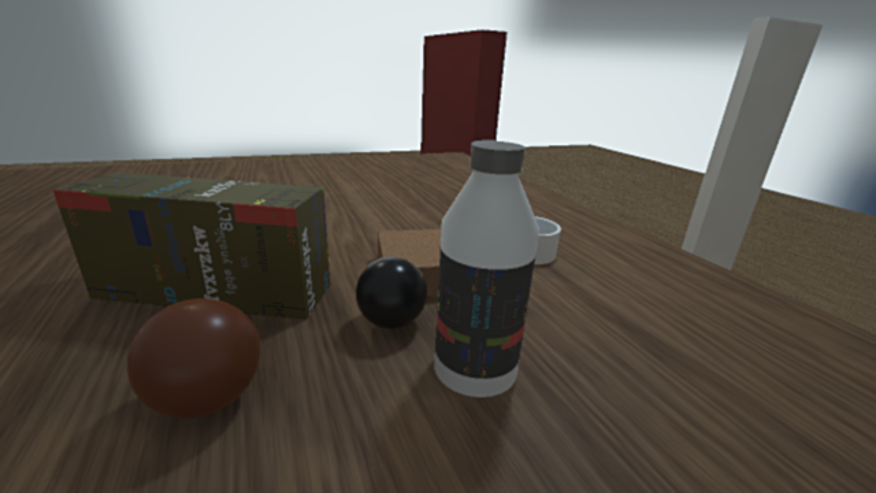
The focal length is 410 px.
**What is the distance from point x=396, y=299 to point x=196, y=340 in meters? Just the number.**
0.13

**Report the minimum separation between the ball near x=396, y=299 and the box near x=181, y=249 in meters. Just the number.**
0.04

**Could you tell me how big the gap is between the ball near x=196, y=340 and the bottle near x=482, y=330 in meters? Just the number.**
0.11

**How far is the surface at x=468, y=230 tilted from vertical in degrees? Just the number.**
28

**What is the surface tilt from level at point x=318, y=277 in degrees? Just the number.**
90

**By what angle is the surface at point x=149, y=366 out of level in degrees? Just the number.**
62

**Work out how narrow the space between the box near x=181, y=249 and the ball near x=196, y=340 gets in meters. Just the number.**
0.06

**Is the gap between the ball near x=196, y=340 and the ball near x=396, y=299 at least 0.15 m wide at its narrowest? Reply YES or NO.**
NO

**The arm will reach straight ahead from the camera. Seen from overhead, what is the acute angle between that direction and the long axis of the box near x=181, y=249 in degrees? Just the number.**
85

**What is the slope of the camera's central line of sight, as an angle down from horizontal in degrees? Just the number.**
24

